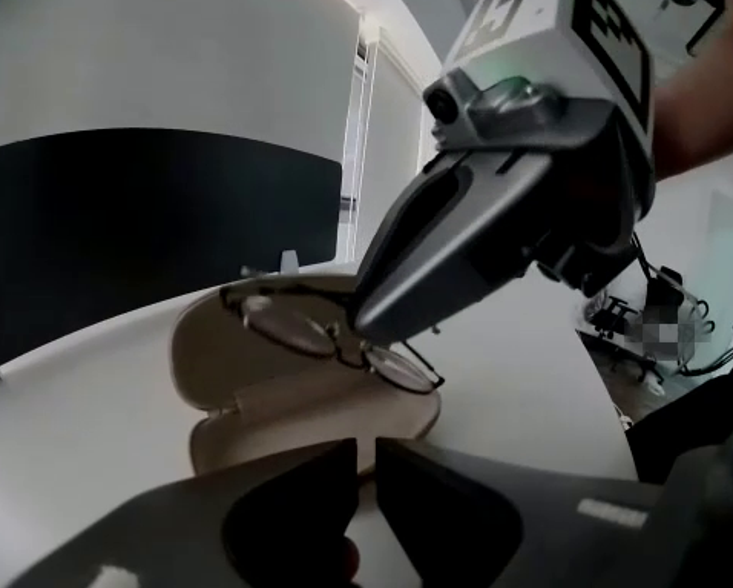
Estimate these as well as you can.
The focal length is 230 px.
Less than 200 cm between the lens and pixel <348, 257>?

Yep

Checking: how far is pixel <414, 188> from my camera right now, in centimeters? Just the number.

13

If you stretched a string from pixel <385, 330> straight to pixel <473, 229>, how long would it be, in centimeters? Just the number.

5

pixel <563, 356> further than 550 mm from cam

Nope

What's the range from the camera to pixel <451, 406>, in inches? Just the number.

7

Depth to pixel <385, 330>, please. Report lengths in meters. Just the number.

0.09

